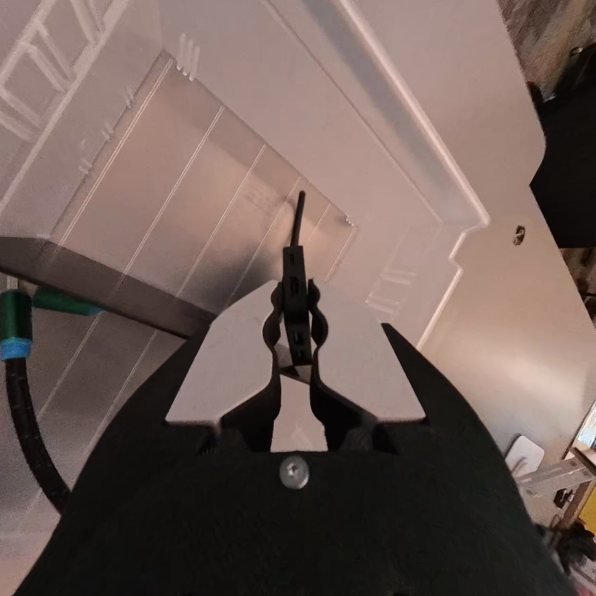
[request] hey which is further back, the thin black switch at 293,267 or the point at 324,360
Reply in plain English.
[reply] Between the thin black switch at 293,267 and the point at 324,360, the object deeper in the scene is the thin black switch at 293,267.
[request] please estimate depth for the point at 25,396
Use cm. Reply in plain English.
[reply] Relative to the camera, the point at 25,396 sits at a depth of 11.6 cm.
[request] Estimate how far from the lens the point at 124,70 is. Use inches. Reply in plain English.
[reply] The range from the camera to the point at 124,70 is 5.1 in.
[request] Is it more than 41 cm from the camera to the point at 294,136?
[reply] no
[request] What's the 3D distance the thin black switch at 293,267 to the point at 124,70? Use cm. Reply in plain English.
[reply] A straight line from the thin black switch at 293,267 to the point at 124,70 would be 13.3 cm long.
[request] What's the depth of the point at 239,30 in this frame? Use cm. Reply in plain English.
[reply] From where the picture was taken, the point at 239,30 is about 11.6 cm away.
